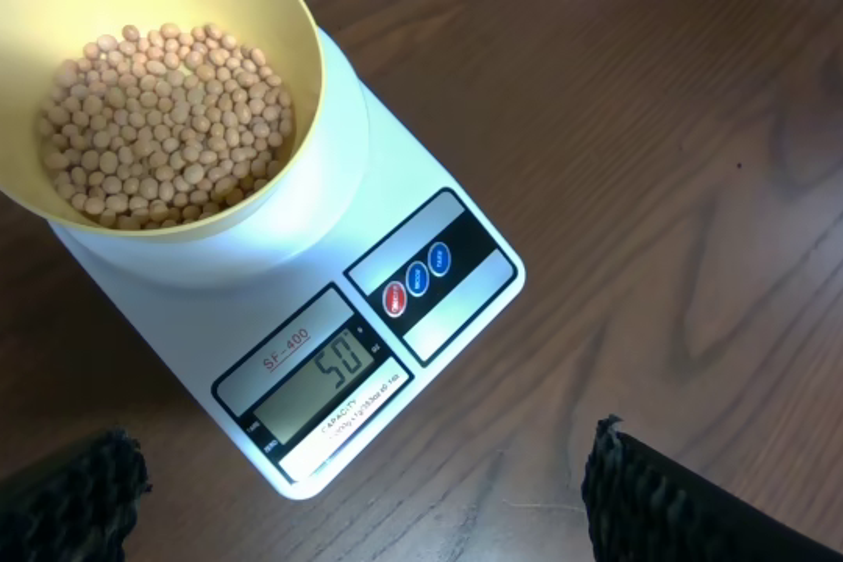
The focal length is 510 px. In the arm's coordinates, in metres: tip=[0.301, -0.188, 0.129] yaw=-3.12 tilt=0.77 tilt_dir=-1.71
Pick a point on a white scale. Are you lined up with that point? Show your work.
White scale: at (331, 298)
Where the gripper would land if lowered straight down: (322, 449)
Gap right in the picture ≈ 0.001 m
Gap up in the picture ≈ 0.063 m
Picture right, in the arm's axes = (cos(yaw), sin(yaw)) = (cos(-3.12), sin(-3.12)) = (-1.000, -0.022)
Picture up, in the arm's axes = (-sin(yaw), cos(yaw)) = (0.022, -1.000)
Move = gap right · picture right + gap up · picture up = 0.001 · (-1.000, -0.022) + 0.063 · (0.022, -1.000) = (0.000, -0.063) m
Target = tip + move = (0.301, -0.188) + (0.000, -0.063) = (0.301, -0.251) m
Distance to move = √(0.000² + (-0.063)²) = 0.063 m
Lined up (within 0.02 m)? 0.063 ≥ 0.02, so no
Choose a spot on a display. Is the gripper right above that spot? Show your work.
Display: at (339, 364)
Where the gripper would land if lowered straight down: (322, 449)
Gap right in the picture ≈ 0.006 m
Gap up in the picture ≈ 0.035 m
Picture right, in the arm's axes = (cos(yaw), sin(yaw)) = (cos(-3.12), sin(-3.12)) = (-1.000, -0.022)
Picture up, in the arm's axes = (-sin(yaw), cos(yaw)) = (0.022, -1.000)
Move = gap right · picture right + gap up · picture up = 0.006 · (-1.000, -0.022) + 0.035 · (0.022, -1.000) = (-0.005, -0.035) m
Target = tip + move = (0.301, -0.188) + (-0.005, -0.035) = (0.296, -0.223) m
Distance to move = √((-0.005)² + (-0.035)²) = 0.035 m
Lined up (within 0.02 m)? 0.035 ≥ 0.02, so no
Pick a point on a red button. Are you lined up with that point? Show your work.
Red button: at (394, 294)
Where the gripper would land if lowered straight down: (322, 449)
Gap right in the picture ≈ 0.029 m
Gap up in the picture ≈ 0.066 m
Picture right, in the arm's axes = (cos(yaw), sin(yaw)) = (cos(-3.12), sin(-3.12)) = (-1.000, -0.022)
Picture up, in the arm's axes = (-sin(yaw), cos(yaw)) = (0.022, -1.000)
Move = gap right · picture right + gap up · picture up = 0.029 · (-1.000, -0.022) + 0.066 · (0.022, -1.000) = (-0.028, -0.067) m
Target = tip + move = (0.301, -0.188) + (-0.028, -0.067) = (0.273, -0.255) m
Distance to move = √((-0.028)² + (-0.067)²) = 0.073 m
Lined up (within 0.02 m)? 0.073 ≥ 0.02, so no
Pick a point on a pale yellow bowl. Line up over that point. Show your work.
Pale yellow bowl: at (13, 38)
Where the gripper would land if lowered straight down: (322, 449)
Gap right in the picture ≈ -0.114 m
Gap up in the picture ≈ 0.132 m
Picture right, in the arm's axes = (cos(yaw), sin(yaw)) = (cos(-3.12), sin(-3.12)) = (-1.000, -0.022)
Picture up, in the arm's axes = (-sin(yaw), cos(yaw)) = (0.022, -1.000)
Move = gap right · picture right + gap up · picture up = -0.114 · (-1.000, -0.022) + 0.132 · (0.022, -1.000) = (0.117, -0.129) m
Target = tip + move = (0.301, -0.188) + (0.117, -0.129) = (0.418, -0.317) m
Distance to move = √(0.117² + (-0.129)²) = 0.174 m
Lined up before moving (within 0.02 m)? 0.174 ≥ 0.02, so no
